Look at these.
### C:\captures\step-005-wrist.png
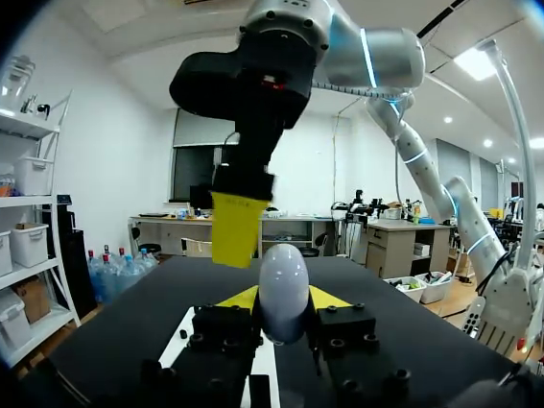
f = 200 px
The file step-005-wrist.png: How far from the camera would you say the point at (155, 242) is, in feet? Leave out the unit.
9
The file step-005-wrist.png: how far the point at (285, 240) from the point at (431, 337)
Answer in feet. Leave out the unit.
8
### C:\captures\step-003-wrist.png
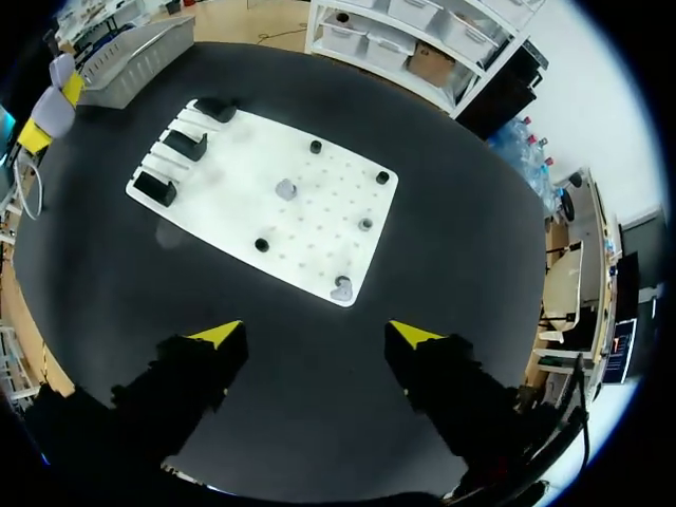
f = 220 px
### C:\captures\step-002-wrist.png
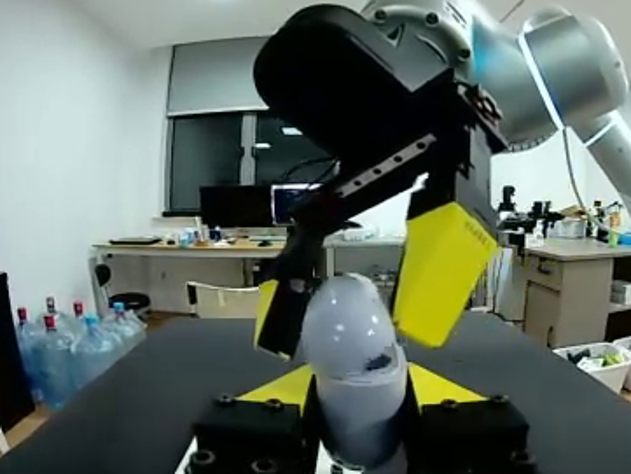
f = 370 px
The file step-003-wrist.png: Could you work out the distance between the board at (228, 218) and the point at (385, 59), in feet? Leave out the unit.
5
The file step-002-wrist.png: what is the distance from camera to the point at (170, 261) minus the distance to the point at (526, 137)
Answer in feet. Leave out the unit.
8
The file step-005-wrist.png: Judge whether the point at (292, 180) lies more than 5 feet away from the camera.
yes
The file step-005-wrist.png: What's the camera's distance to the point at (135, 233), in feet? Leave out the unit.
6
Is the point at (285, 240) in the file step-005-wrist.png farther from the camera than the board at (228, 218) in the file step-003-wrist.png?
yes
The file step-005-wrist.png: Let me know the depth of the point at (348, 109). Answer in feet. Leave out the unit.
9
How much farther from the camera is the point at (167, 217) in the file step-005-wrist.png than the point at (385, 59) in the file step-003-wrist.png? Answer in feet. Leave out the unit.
4
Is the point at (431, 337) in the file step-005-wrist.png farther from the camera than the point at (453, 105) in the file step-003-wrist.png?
no
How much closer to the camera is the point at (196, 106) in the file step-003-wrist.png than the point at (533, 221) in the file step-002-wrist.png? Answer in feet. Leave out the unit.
5
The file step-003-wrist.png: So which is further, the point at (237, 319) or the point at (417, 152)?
point at (417, 152)
